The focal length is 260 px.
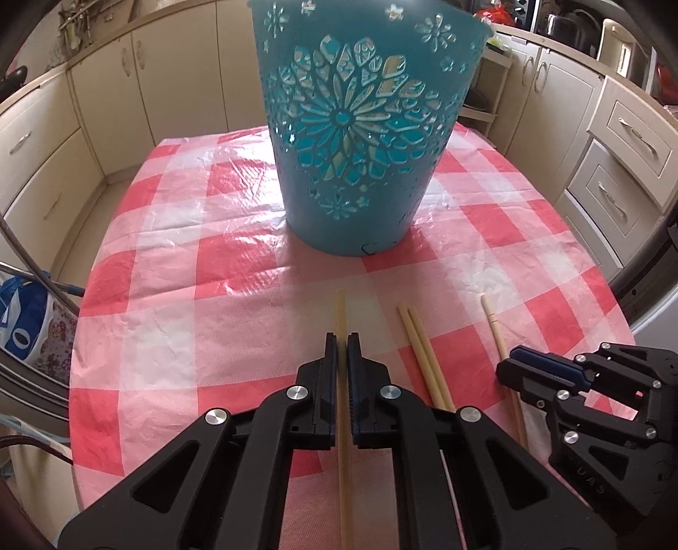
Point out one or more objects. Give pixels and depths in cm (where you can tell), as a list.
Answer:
- teal cut-out basket (351, 140): 10.5 cm
- red-and-white checked tablecloth (190, 296): 14.9 cm
- blue bag (21, 321)
- single chopstick (340, 313): 15.0 cm

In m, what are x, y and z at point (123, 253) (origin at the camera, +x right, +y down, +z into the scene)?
(-0.174, -0.017, 0.161)

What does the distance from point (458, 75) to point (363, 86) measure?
45 millimetres

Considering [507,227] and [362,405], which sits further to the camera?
[507,227]

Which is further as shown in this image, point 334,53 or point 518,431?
point 518,431

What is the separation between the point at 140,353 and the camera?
12.0 cm

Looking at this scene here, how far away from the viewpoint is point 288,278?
16.5 centimetres

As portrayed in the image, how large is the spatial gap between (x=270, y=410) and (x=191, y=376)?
0.259ft

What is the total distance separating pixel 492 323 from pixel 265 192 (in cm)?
20.7

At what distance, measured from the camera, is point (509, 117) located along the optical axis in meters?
0.74

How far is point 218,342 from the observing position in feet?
0.44

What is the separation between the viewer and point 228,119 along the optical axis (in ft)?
2.94

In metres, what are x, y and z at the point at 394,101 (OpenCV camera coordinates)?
(0.023, -0.070, 0.086)

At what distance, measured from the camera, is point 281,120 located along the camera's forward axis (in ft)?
0.36

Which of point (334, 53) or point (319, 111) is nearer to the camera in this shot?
point (334, 53)

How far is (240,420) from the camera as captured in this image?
7.2cm

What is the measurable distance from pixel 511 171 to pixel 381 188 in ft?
0.92

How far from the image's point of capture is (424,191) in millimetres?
153
